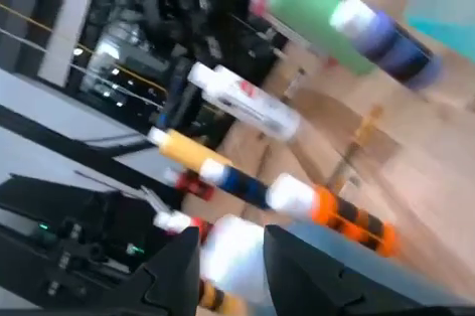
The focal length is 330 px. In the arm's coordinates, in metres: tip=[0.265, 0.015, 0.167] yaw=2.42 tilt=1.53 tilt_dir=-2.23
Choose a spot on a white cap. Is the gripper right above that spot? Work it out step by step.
White cap: pixel (290, 194)
Where the gripper would land: right of the picture
Offset right in the picture ≈ -0.009 m
Offset up in the picture ≈ 0.103 m
Picture right, in the arm's axes = (cos(yaw), sin(yaw)) = (cos(2.42), sin(2.42)) = (-0.751, 0.661)
Picture up, in the arm's axes = (-sin(yaw), cos(yaw)) = (-0.661, -0.751)
Move = offset right × picture right + offset up × picture up = -0.009 × (-0.751, 0.661) + 0.103 × (-0.661, -0.751) = (-0.061, -0.083) m
Goal = tip + move = (0.265, 0.015) + (-0.061, -0.083) = (0.204, -0.068) m
Distance to move = √((-0.061)² + (-0.083)²) = 0.103 m
Lined up (within 0.02 m)? 0.103 ≥ 0.02, so no
